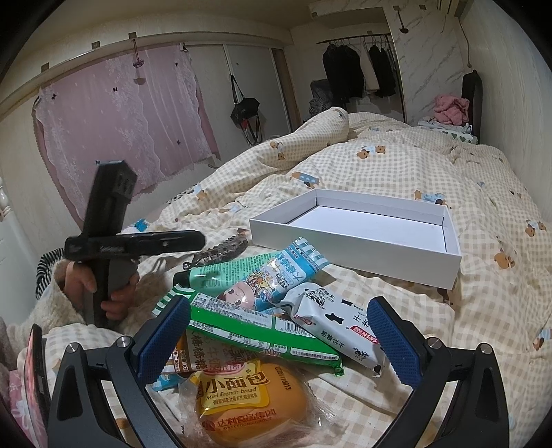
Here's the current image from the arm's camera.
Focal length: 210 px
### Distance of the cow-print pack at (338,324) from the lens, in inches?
5.1 in

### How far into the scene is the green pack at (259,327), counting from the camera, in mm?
133 mm

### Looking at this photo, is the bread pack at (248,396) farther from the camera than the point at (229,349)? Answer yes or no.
no

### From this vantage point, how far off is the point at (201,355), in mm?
127 mm

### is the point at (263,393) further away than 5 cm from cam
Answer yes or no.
yes

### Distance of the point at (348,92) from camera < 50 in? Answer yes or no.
no

